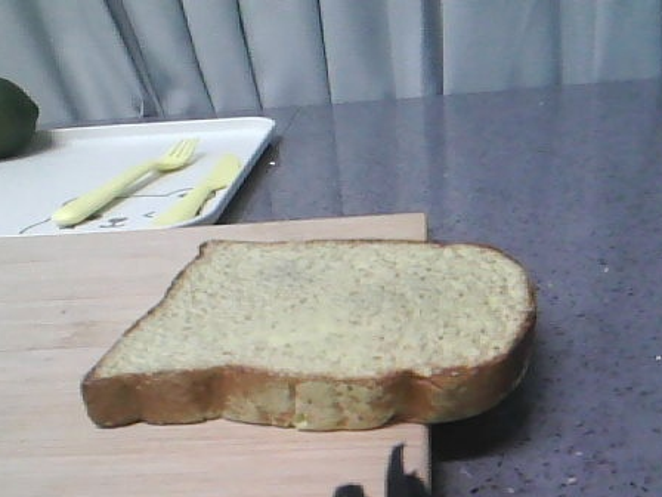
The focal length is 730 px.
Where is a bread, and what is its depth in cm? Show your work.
Position in the image: (345, 333)
Edges: (127, 330), (529, 339)
Size in the image = sqrt((529 - 127)^2 + (339 - 330)^2) = 402 px
Real size: about 14.0 cm
Distance from the camera = focal length * real size / size in the image = 730 * 14.0 / 402 = 25.4 cm
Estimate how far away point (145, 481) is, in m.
0.215
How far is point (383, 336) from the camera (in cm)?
24.3
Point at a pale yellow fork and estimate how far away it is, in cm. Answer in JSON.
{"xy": [181, 154], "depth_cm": 56.5}
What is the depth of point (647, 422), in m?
0.245
